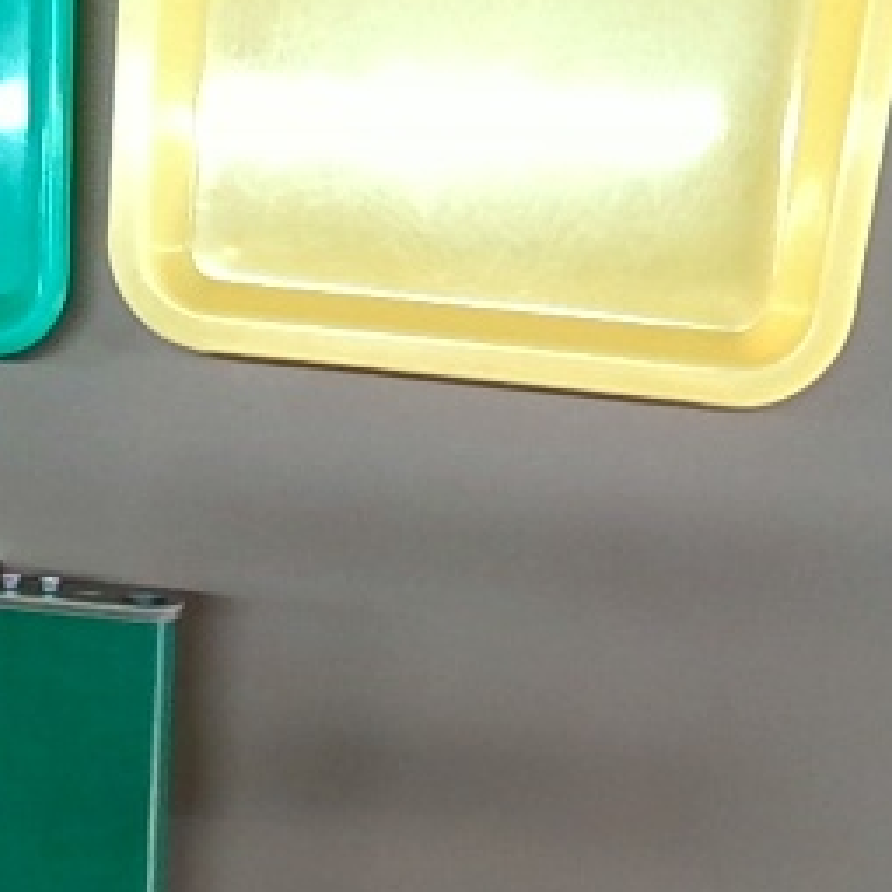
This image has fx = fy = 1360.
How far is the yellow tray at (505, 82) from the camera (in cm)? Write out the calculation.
Real size ≈ 26.6 cm
Edges: (121, 69), (886, 102)
Size in pixels = sqrt((886 - 121)^2 + (102 - 69)^2) = 766 px
Distance from the camera = focal length * real size / size in pixels = 1360 * 26.6 / 766 = 47.2 cm
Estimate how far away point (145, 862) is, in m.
0.496
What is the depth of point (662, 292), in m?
0.504
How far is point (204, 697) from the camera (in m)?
0.550
